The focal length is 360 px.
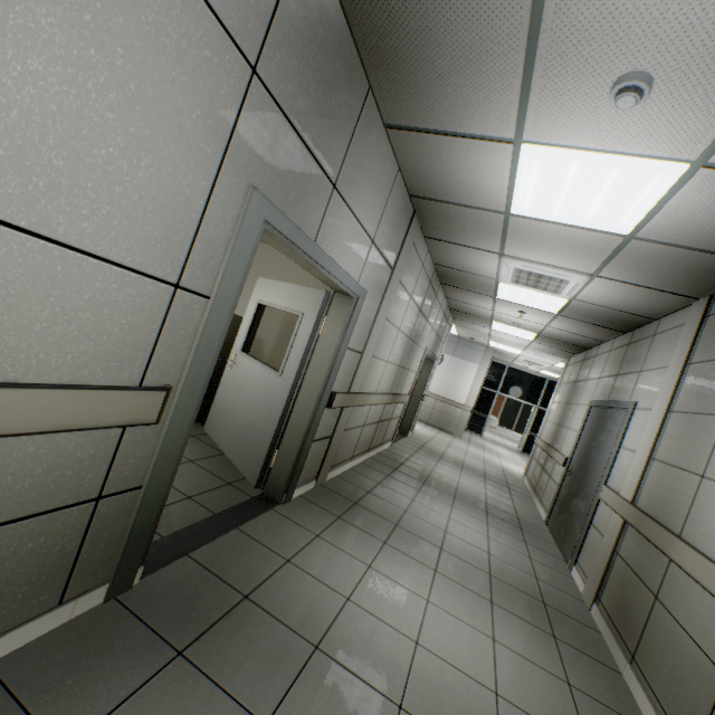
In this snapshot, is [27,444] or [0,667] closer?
[27,444]

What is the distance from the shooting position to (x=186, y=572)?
2156mm

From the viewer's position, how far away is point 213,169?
155cm

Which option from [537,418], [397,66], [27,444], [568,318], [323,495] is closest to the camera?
[27,444]

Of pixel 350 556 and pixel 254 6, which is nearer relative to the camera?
pixel 254 6

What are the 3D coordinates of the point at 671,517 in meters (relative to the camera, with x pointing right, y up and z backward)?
(2.51, -1.28, -2.85)

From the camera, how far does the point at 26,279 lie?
1094mm

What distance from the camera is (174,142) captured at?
136 centimetres

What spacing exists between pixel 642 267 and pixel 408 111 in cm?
267

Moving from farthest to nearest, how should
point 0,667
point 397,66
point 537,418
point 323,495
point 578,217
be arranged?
point 537,418
point 323,495
point 578,217
point 397,66
point 0,667

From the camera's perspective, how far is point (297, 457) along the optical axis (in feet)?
11.1

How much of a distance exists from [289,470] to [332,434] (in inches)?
31.5

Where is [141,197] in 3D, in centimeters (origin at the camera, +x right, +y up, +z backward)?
(-80, 59, -132)

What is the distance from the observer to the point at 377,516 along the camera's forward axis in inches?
153

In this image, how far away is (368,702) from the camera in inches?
69.6

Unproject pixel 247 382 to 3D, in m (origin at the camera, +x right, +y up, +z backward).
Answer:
(-1.23, -0.28, -4.00)

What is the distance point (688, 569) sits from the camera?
2.40 m

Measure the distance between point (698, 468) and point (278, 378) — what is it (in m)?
3.59

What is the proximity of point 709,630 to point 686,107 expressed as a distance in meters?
2.92

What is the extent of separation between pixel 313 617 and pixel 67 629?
1233mm

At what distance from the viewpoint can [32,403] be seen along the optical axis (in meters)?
1.17

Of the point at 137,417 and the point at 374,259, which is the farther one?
the point at 374,259

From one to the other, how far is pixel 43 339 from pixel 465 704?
8.74ft
